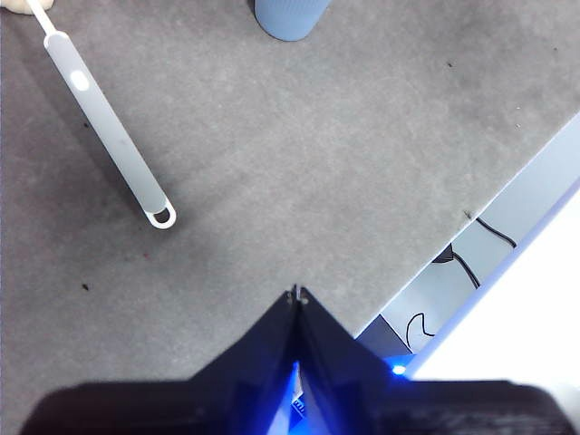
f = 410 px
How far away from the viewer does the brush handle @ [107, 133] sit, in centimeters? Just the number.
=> 29.8
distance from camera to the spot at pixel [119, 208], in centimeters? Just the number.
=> 30.0
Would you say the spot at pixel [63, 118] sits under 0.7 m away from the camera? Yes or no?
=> Yes.
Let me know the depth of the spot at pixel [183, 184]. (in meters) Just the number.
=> 0.317
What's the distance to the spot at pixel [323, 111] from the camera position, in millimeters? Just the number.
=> 370
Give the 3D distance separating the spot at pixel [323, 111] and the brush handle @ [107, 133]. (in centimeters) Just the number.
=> 18.0
